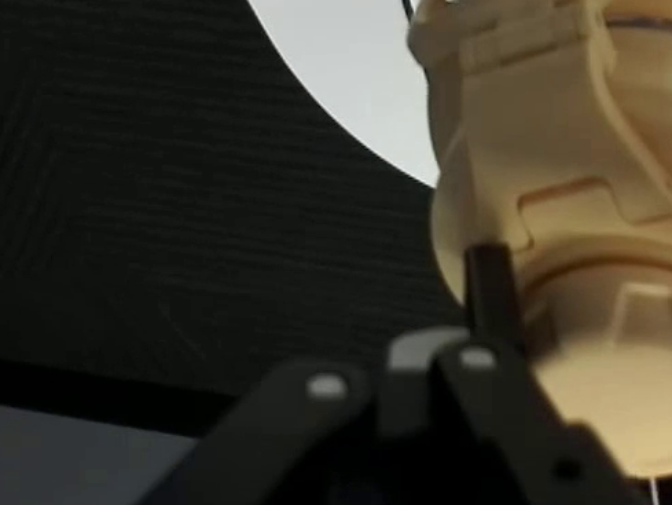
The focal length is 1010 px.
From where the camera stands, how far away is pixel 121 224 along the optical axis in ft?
5.670

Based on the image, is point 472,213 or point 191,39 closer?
point 472,213

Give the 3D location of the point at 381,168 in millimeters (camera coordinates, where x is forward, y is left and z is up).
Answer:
(1505, -69, 126)

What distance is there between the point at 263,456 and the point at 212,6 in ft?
4.474

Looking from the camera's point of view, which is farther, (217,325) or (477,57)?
(217,325)

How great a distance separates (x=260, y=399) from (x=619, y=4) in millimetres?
106

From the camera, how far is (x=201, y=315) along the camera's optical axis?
5.947 ft

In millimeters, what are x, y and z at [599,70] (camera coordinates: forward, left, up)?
(165, -44, 31)

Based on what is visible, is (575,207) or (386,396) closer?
(386,396)

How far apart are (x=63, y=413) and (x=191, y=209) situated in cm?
51.1

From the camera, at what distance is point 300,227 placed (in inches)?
64.05

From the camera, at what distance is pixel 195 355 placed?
6.160ft

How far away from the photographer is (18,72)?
1.579 m

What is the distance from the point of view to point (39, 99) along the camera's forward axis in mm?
1604

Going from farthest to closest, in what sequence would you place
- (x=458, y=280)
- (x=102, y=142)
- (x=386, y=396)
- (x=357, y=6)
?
(x=102, y=142), (x=357, y=6), (x=458, y=280), (x=386, y=396)

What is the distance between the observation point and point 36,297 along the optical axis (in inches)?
74.53

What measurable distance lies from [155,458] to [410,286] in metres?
0.558

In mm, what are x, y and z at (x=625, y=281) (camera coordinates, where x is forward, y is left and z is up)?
(159, -47, -5)

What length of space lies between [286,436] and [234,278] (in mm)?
1633

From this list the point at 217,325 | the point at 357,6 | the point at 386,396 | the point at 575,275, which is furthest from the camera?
the point at 217,325

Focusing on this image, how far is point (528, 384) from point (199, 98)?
4.729ft

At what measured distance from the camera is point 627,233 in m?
0.162

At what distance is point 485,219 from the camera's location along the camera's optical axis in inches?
6.75
